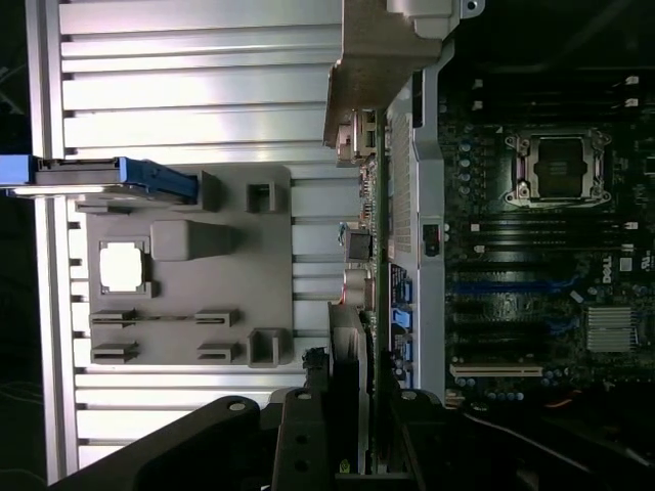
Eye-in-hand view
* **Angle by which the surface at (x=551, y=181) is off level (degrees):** 1
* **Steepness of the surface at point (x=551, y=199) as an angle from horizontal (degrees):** 2
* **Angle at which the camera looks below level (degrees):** 87
